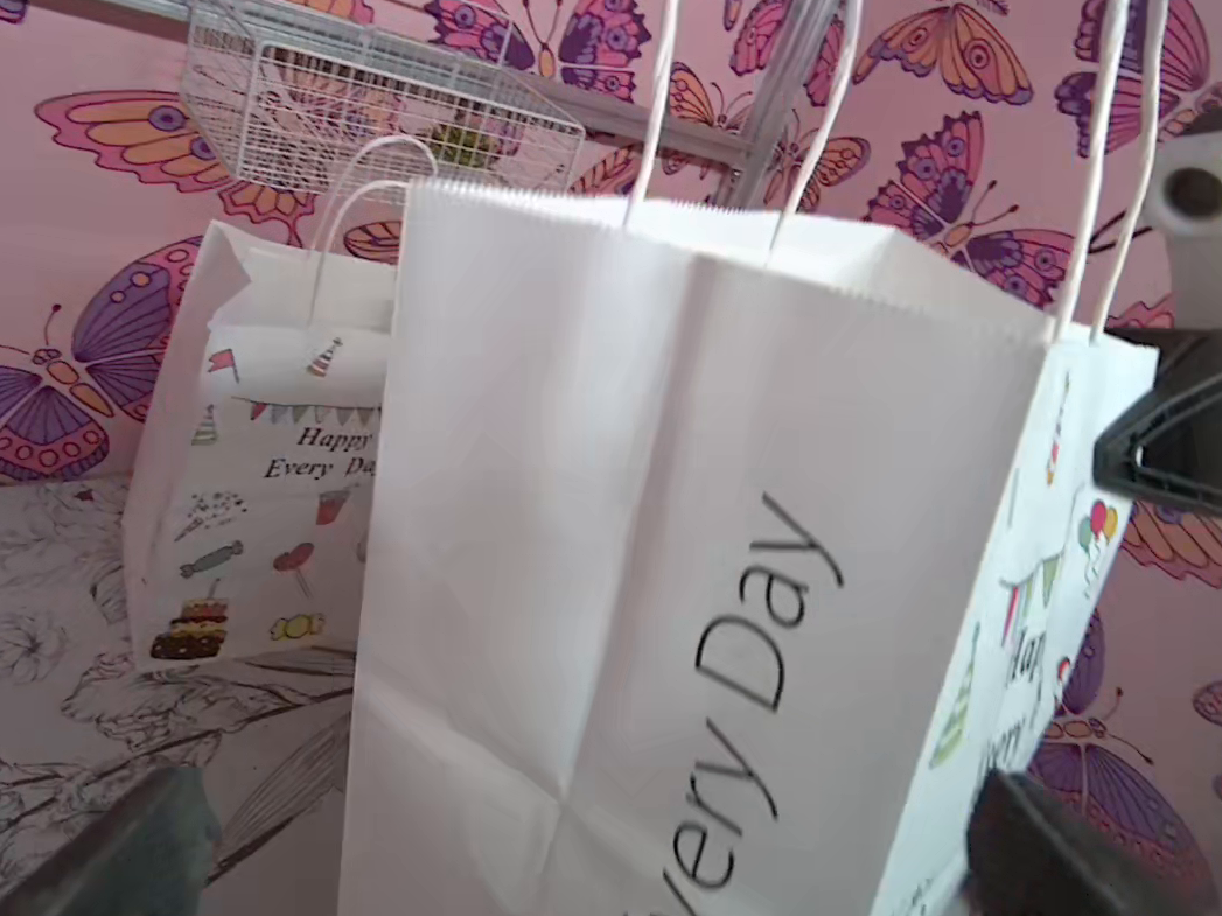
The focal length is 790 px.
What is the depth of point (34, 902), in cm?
6.9
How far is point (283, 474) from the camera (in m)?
0.52
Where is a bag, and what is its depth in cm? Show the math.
Position in the image: (255, 463)
Endpoints: (232, 656), (275, 244)
Size in pixels = √((275 − 232)² + (656 − 244)²) = 414 px
True size ≈ 28.4 cm
Depth = focal length × true size / size in pixels = 790 × 28.4 / 414 = 54.2 cm
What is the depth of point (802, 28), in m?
0.93
